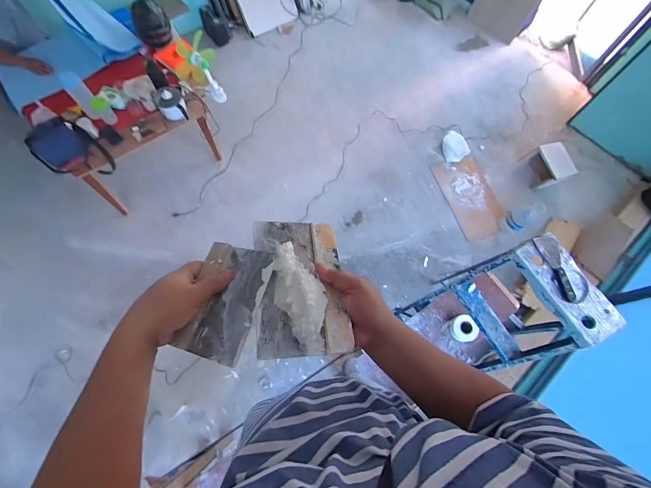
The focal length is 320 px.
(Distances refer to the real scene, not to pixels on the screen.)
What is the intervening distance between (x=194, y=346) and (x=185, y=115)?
1869mm

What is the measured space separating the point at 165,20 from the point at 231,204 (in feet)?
4.120

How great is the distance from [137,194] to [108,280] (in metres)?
0.655

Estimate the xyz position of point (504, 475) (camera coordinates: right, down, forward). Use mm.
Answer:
(136, 176, 243)

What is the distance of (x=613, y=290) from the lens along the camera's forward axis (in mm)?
2201

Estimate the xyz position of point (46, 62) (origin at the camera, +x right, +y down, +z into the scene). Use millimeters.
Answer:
(-1755, -1144, 2018)

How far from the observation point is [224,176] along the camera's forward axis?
2541mm

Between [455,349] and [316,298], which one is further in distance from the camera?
[455,349]

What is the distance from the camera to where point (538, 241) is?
0.958 metres

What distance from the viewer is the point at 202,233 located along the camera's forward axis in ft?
8.154

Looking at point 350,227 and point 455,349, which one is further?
point 350,227

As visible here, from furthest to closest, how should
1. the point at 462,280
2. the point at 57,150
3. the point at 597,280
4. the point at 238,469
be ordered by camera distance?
the point at 597,280 → the point at 57,150 → the point at 462,280 → the point at 238,469

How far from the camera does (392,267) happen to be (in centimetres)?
238.7

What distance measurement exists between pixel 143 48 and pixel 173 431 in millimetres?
2449

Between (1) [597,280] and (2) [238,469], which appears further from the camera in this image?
(1) [597,280]

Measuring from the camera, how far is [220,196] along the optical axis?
100.04 inches

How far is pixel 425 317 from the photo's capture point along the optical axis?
4.611ft

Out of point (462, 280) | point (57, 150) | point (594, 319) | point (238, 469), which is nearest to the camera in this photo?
point (238, 469)

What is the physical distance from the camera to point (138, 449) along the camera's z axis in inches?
14.16

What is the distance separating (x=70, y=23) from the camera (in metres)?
1.787

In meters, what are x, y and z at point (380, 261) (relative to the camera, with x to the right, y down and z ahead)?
(0.414, 0.132, 2.421)

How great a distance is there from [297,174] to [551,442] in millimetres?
2465

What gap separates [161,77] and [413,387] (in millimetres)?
2211
